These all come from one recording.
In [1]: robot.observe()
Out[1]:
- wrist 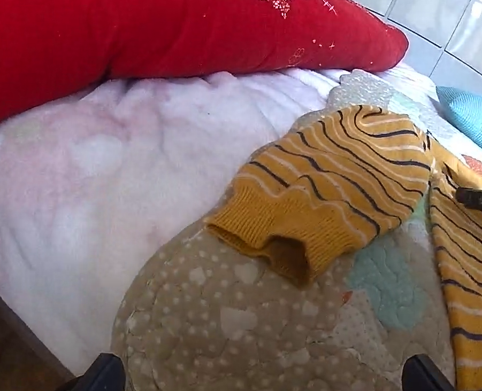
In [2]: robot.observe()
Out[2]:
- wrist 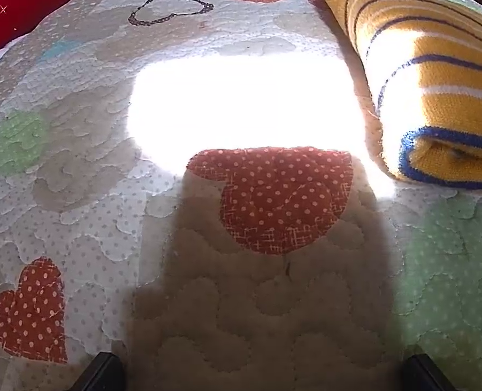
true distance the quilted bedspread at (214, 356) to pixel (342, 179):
0.096 m
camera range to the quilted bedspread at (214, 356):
0.098 m
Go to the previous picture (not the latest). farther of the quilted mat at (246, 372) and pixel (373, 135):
Pixel (373, 135)
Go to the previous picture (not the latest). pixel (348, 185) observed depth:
0.245 m
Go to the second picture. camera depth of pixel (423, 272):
0.113 m
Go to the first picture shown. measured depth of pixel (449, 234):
0.267 m
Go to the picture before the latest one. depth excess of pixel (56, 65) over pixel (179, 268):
0.051 m
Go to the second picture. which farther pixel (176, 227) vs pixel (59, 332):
Pixel (176, 227)
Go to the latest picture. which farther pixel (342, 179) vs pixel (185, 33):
Pixel (185, 33)
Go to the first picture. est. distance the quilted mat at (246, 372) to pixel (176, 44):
0.305 m
